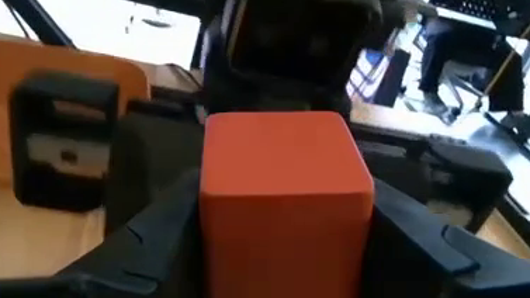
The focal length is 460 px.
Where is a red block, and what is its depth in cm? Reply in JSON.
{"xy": [286, 211], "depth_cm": 7.7}
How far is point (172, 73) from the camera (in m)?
0.678
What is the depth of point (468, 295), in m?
0.054
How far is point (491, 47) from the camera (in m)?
2.632
